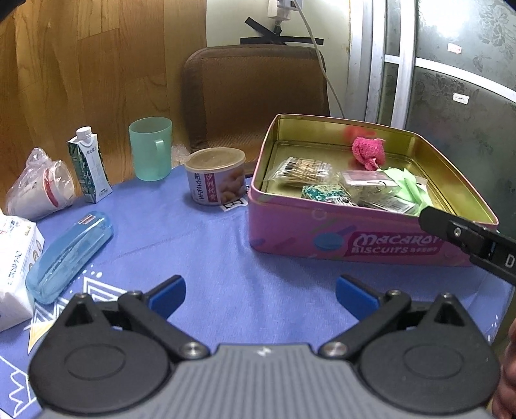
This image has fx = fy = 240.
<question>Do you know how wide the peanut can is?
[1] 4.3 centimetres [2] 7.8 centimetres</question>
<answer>[2]</answer>
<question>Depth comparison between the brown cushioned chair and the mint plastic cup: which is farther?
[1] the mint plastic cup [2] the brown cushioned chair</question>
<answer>[2]</answer>
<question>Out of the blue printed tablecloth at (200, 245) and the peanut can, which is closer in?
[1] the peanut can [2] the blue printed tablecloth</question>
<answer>[2]</answer>
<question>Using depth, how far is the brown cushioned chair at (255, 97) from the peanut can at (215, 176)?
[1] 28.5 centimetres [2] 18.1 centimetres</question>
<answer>[1]</answer>
